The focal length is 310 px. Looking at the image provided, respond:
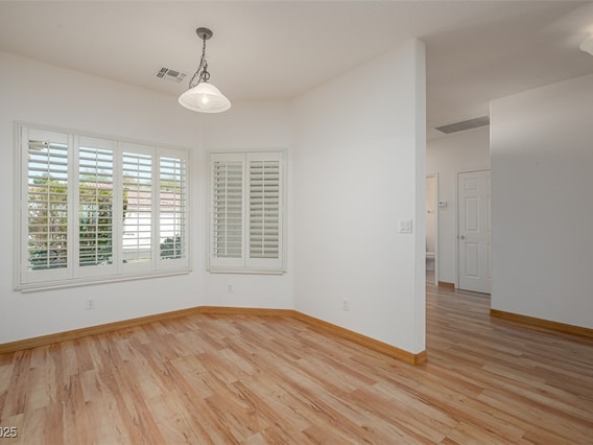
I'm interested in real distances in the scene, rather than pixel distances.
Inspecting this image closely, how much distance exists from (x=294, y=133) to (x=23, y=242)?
334 cm

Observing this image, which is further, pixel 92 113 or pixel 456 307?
pixel 456 307

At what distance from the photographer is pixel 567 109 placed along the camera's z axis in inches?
148

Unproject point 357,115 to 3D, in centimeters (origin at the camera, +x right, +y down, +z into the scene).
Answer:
(67, -118, 339)

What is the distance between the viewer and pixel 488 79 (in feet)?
12.3

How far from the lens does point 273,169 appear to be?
4265 mm

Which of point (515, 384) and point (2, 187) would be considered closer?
point (515, 384)

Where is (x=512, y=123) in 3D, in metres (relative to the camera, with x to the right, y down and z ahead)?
(2.93, -1.34, 4.21)

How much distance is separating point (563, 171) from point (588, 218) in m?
0.62

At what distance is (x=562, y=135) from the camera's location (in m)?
3.80

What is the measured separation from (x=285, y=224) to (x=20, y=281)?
116 inches

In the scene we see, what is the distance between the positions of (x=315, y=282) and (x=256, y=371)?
1488 mm

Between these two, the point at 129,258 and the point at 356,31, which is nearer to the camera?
the point at 356,31

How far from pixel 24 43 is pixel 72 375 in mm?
3098

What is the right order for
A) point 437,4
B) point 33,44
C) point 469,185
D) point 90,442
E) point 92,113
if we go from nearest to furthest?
point 90,442, point 437,4, point 33,44, point 92,113, point 469,185

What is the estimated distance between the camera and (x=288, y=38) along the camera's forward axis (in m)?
2.84

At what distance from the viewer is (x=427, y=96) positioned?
4.20 metres

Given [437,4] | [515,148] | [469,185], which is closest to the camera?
[437,4]

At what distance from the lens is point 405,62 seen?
2919 millimetres

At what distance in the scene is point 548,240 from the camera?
12.7ft

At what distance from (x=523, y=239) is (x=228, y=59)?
4.27 m

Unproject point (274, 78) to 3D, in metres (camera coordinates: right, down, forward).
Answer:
(-0.27, -1.72, 3.66)

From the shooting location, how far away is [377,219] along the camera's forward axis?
10.5 ft
